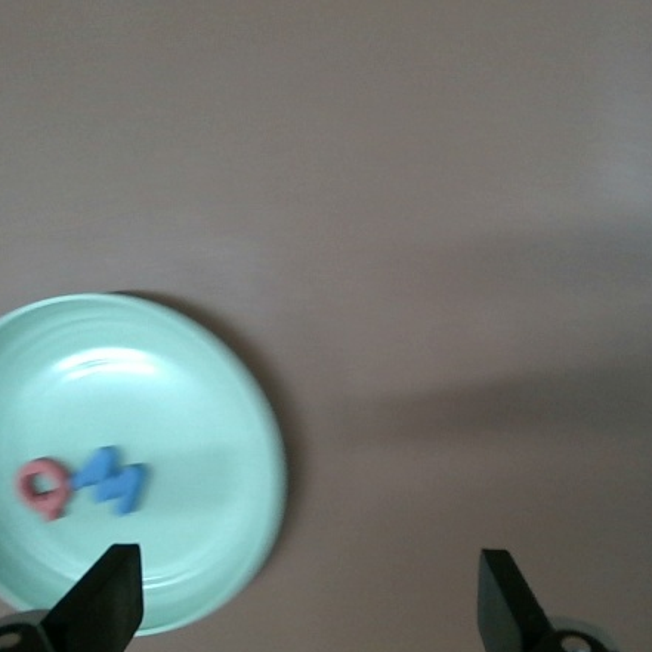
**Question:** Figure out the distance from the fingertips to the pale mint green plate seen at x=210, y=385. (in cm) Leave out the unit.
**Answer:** 17.7

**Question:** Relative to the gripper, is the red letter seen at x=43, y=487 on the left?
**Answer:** Yes

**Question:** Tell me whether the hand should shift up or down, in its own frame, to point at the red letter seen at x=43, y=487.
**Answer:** down

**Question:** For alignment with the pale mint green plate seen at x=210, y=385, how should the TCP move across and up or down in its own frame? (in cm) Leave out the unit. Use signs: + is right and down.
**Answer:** (-6.7, -3.5)

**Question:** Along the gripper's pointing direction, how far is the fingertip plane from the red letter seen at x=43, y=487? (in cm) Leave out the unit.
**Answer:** 17.5

